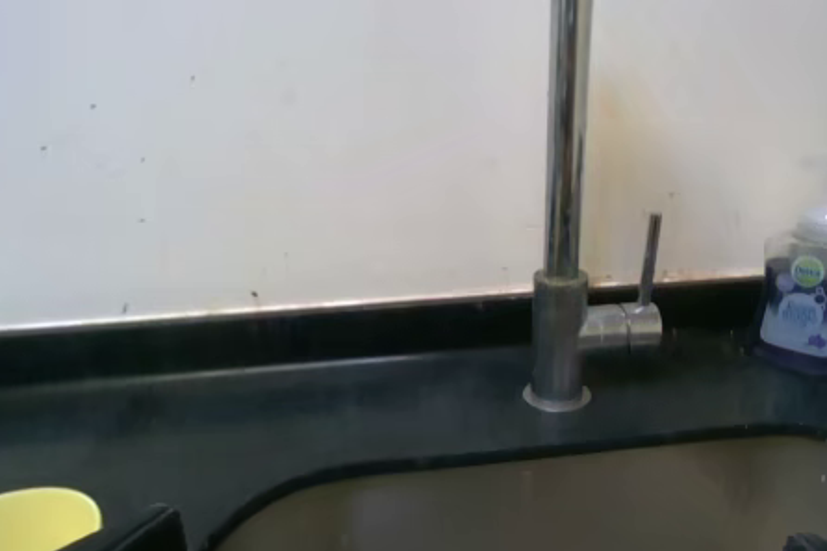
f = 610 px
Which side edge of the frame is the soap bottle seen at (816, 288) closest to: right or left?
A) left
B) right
B

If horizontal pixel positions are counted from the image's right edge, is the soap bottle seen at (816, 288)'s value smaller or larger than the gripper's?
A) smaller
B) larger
A

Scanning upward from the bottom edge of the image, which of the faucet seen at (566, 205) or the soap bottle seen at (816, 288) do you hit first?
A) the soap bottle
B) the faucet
A

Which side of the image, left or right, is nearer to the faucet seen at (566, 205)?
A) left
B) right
B

